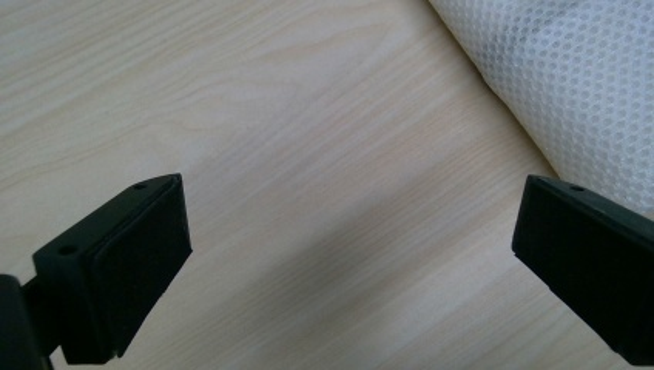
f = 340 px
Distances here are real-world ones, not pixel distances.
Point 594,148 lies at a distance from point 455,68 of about 2.9 inches.
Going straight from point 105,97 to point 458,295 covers 7.7 inches.
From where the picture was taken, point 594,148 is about 5.9 inches away.
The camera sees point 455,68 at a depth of 6.7 inches.
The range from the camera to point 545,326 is 5.8 inches.
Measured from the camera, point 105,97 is 6.6 inches away.
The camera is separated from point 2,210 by 6.2 inches.
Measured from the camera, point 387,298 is 5.9 inches away.
